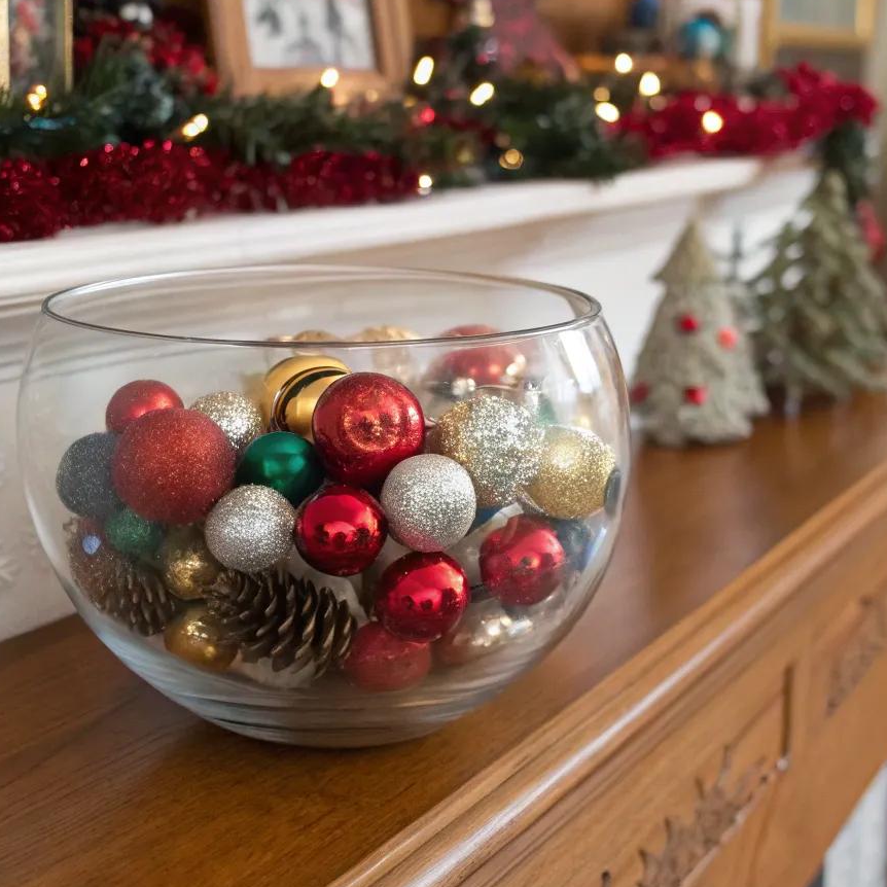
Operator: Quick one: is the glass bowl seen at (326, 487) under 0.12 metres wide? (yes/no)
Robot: no
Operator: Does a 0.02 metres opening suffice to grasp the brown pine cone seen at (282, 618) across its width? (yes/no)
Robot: no
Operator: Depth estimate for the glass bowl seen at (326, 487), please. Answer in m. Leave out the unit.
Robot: 1.02
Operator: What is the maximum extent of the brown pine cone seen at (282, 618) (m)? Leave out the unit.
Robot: 0.07
